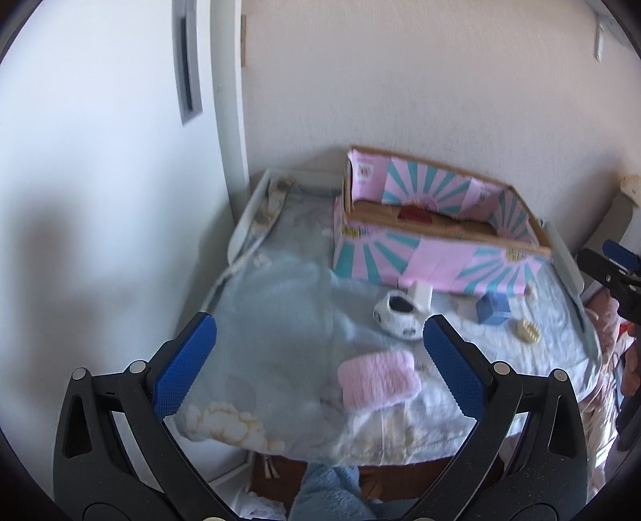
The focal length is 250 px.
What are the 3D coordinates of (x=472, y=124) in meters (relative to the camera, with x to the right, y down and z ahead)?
(0.245, -0.217, 0.288)

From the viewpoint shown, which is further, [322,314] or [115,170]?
[322,314]

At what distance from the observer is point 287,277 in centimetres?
33.9

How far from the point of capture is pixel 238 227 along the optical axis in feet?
1.100

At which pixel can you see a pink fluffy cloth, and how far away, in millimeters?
[379,384], 230 millimeters

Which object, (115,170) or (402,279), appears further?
(402,279)

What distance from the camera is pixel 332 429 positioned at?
0.752 feet

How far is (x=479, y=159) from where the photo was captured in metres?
0.325

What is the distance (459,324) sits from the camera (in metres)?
0.299

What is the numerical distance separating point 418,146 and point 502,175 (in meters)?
0.172

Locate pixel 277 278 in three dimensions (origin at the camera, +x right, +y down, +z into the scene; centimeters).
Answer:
(-5.6, 2.3, 33.7)

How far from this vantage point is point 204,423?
0.695 feet

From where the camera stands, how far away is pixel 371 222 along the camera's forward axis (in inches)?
10.24

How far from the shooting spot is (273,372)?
26.4cm

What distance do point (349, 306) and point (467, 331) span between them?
0.581 ft

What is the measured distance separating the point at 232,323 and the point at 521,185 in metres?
0.543

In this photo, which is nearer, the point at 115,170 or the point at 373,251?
the point at 115,170

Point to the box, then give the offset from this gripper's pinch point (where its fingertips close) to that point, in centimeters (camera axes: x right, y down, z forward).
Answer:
[440, 261], offset (15.2, -3.5, 14.9)

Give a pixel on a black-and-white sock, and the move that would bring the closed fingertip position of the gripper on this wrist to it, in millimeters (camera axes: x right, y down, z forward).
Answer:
[398, 317], offset (94, 30, 142)

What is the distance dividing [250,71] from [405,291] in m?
0.413
